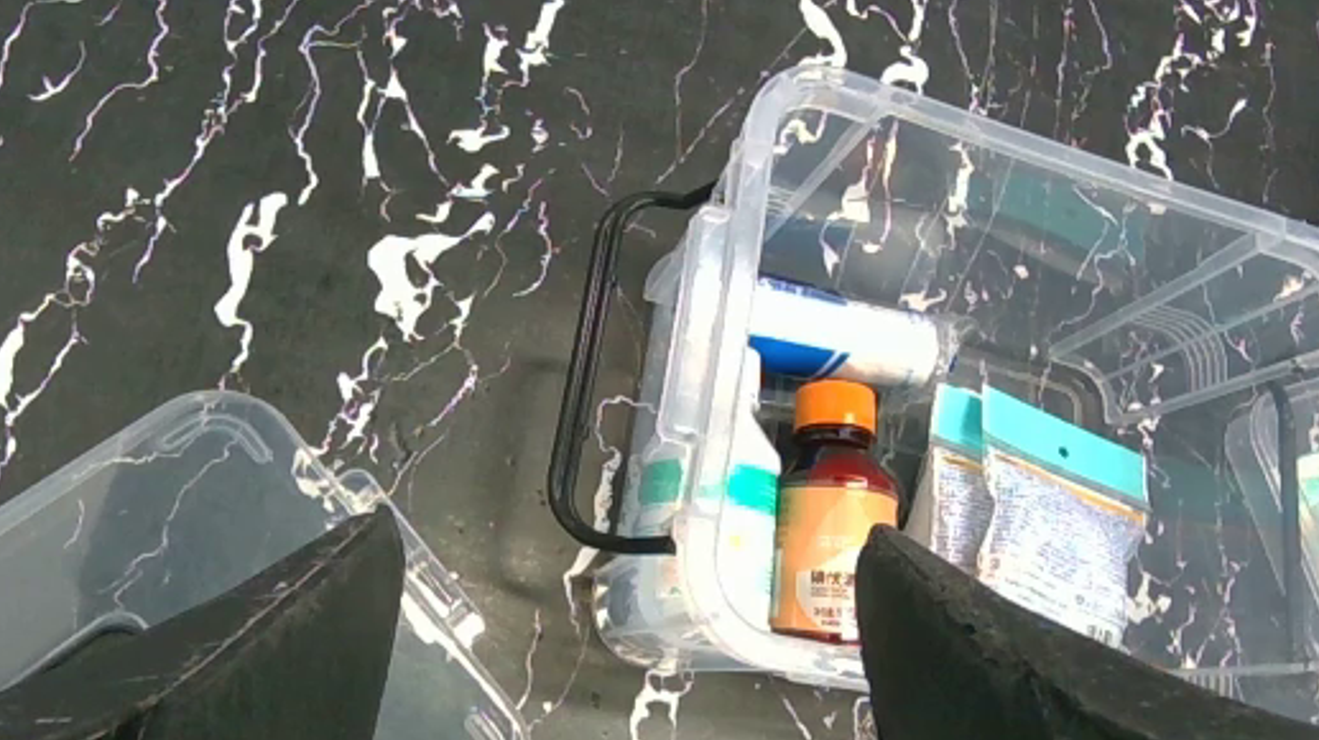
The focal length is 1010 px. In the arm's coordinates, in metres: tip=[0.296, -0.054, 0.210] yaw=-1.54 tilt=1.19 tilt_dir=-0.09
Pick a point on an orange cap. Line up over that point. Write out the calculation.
Orange cap: pixel (835, 407)
Going straight down, the gripper lands at: (465, 645)
Gap right in the picture ≈ 0.119 m
Gap up in the picture ≈ 0.081 m
Picture right, in the arm's axes = (cos(yaw), sin(yaw)) = (cos(-1.54), sin(-1.54)) = (0.031, -1.000)
Picture up, in the arm's axes = (-sin(yaw), cos(yaw)) = (1.000, 0.031)
Move = gap right × picture right + gap up × picture up = 0.119 × (0.031, -1.000) + 0.081 × (1.000, 0.031) = (0.085, -0.116) m
New position = tip + move = (0.296, -0.054) + (0.085, -0.116) = (0.381, -0.170) m
Length of the move = √(0.085² + (-0.116)²) = 0.144 m
Lined up already (within 0.02 m)? 0.144 ≥ 0.02, so no
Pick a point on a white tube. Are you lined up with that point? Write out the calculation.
White tube: pixel (845, 335)
Going straight down, the gripper lands at: (465, 645)
Gap right in the picture ≈ 0.124 m
Gap up in the picture ≈ 0.109 m
Picture right, in the arm's axes = (cos(yaw), sin(yaw)) = (cos(-1.54), sin(-1.54)) = (0.031, -1.000)
Picture up, in the arm's axes = (-sin(yaw), cos(yaw)) = (1.000, 0.031)
Move = gap right × picture right + gap up × picture up = 0.124 × (0.031, -1.000) + 0.109 × (1.000, 0.031) = (0.113, -0.121) m
New position = tip + move = (0.296, -0.054) + (0.113, -0.121) = (0.409, -0.175) m
Length of the move = √(0.113² + (-0.121)²) = 0.166 m
Lined up (within 0.02 m)? 0.166 ≥ 0.02, so no
